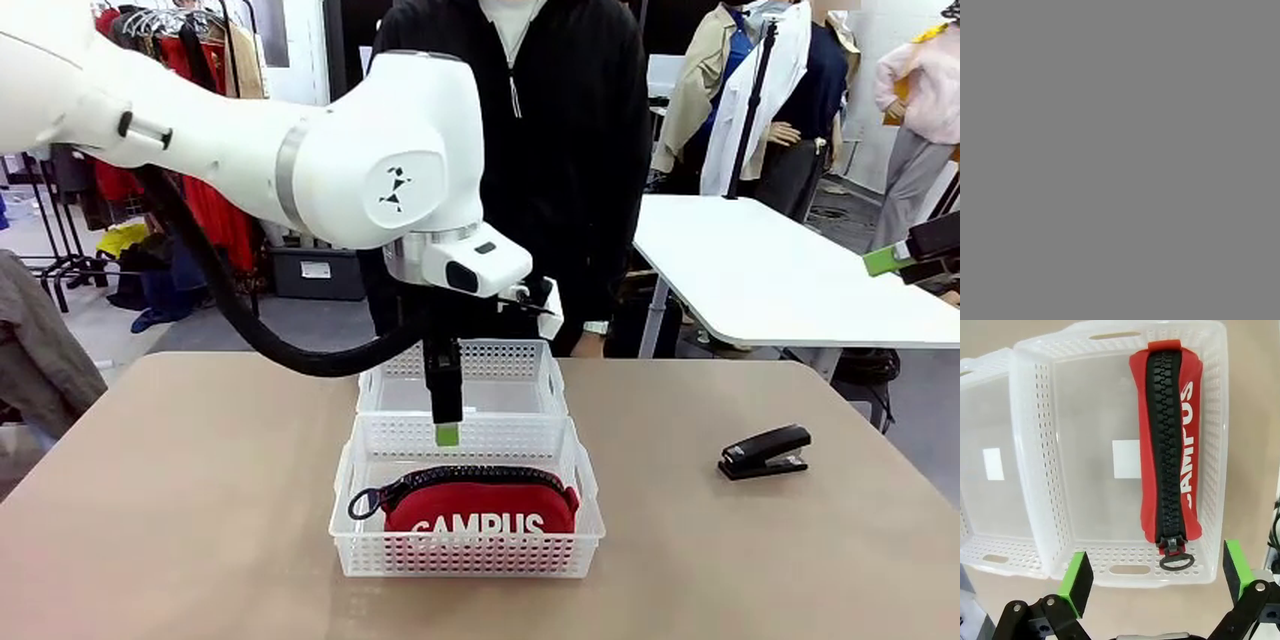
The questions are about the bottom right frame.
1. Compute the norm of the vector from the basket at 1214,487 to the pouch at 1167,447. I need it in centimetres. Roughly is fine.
9 cm
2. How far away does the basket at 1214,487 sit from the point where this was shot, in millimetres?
244 mm
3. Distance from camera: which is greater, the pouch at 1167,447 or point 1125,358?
point 1125,358
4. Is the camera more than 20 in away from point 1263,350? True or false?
false
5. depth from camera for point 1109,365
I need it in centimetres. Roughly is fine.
27 cm
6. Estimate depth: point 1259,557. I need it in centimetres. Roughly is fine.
32 cm
